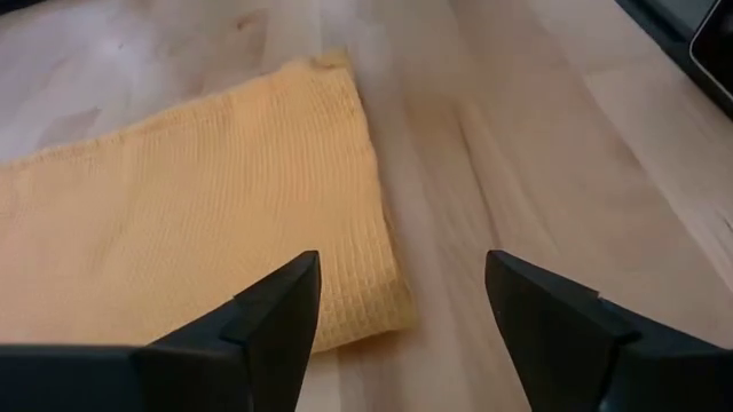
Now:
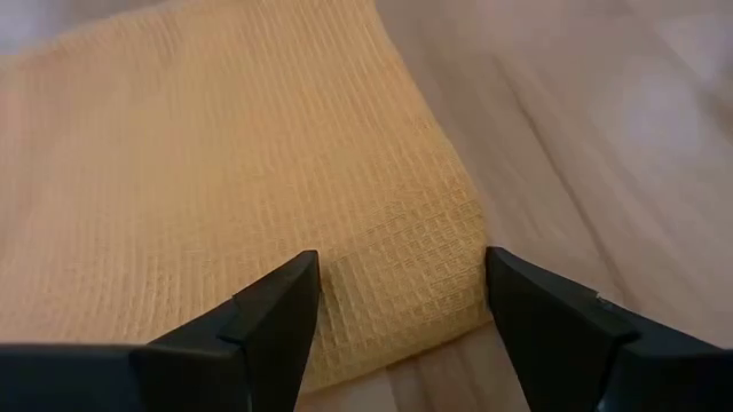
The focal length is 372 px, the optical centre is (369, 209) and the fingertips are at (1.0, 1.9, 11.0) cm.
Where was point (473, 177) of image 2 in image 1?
[418, 197]
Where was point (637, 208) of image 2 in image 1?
[531, 216]
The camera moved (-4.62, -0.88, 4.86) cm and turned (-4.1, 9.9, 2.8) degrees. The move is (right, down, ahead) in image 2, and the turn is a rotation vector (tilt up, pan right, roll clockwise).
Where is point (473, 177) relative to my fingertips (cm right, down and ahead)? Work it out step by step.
Same point in image 1: (418, 197)
Lens distortion: small
With the camera's turn undone = (418, 197) rotated by (4.1, -9.9, -2.8) degrees = (352, 170)
Shift in x = 352 - 473 = -121 px
Pixels from centre = 352 - 369 = -17 px
Depth = (focal length * move right - pixels from centre * move ahead) / shift = (372 * (-4.62) - (-17) * 4.86) / (-121) = (-1718.64 - (-82.62)) / (-121) = -1636.02 / (-121) = 13.5 cm
Right of the camera = (x - centre x) * depth / focal length = (473 - 369) * 13.5 / 372 = 3.8 cm
Down from the camera = (y - centre y) * depth / focal length = (177 - 209) * 13.5 / 372 = -1.2 cm
Offset = (right, down, depth) - fingertips = (3.8, -1.2, 13.5) - (1.0, 1.9, 11.0) = (2.8, -3.1, 2.5) cm
Between the fingers? no
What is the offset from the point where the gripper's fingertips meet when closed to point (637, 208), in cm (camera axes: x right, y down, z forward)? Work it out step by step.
Same point in image 1: (531, 216)
Lens distortion: small
With the camera's turn undone = (531, 216) rotated by (4.1, -9.9, -2.8) degrees = (459, 184)
Shift in x = 459 - 637 = -178 px
Pixels from centre = 459 - 369 = 90 px
Depth = (focal length * move right - pixels from centre * move ahead) / shift = (372 * (-4.62) - 90 * 4.86) / (-178) = (-1718.64 - 437.4) / (-178) = -2156.04 / (-178) = 12.1 cm
Right of the camera = (x - centre x) * depth / focal length = (637 - 369) * 12.1 / 372 = 8.7 cm
Down from the camera = (y - centre y) * depth / focal length = (208 - 209) * 12.1 / 372 = 0.0 cm
Offset = (right, down, depth) - fingertips = (8.7, 0.0, 12.1) - (1.0, 1.9, 11.0) = (7.7, -1.9, 1.1) cm
Between the fingers? no
